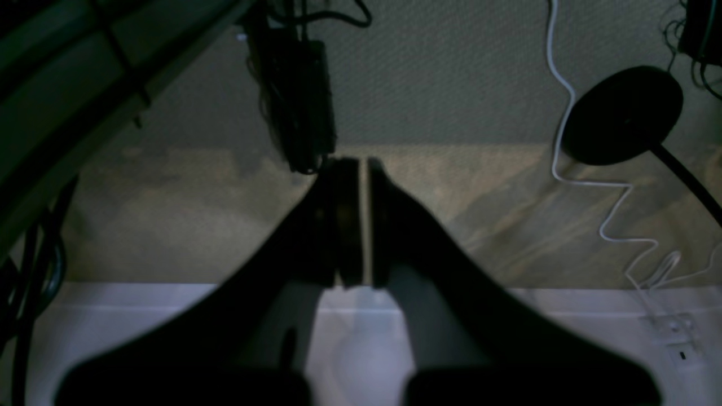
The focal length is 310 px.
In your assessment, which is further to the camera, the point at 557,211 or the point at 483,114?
the point at 557,211

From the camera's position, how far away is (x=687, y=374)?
1.04m

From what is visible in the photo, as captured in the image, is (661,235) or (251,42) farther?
(661,235)

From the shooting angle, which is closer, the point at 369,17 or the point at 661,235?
the point at 369,17

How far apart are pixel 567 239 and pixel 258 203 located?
928 millimetres

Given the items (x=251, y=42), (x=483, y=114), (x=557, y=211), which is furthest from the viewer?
(x=557, y=211)

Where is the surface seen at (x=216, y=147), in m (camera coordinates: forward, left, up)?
(0.715, 0.337, 0.130)

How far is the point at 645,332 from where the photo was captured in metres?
1.10

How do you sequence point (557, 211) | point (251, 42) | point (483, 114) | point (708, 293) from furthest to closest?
point (708, 293)
point (557, 211)
point (483, 114)
point (251, 42)

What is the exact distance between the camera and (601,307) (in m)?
1.15

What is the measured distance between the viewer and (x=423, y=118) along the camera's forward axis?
0.65 metres

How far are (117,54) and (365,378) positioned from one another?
3.644 feet

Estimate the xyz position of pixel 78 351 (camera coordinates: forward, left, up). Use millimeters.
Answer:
(1069, 996, -520)

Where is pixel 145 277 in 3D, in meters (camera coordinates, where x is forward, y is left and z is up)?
(1.098, 0.771, -0.263)

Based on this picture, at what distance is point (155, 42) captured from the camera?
172mm

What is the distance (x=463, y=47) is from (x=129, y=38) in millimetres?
538

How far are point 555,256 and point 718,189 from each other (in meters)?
0.43

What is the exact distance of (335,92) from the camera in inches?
24.06

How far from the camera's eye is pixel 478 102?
63.1 cm

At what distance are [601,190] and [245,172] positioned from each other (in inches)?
36.11

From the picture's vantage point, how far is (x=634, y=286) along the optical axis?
1153mm

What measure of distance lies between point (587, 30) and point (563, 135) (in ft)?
0.68

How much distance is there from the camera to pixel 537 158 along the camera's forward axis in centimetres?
73.0
